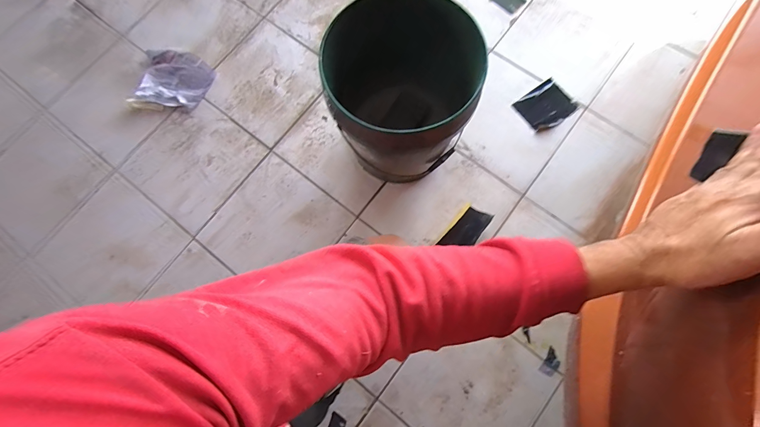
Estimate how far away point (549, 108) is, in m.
0.88
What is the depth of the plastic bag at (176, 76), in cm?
94.6
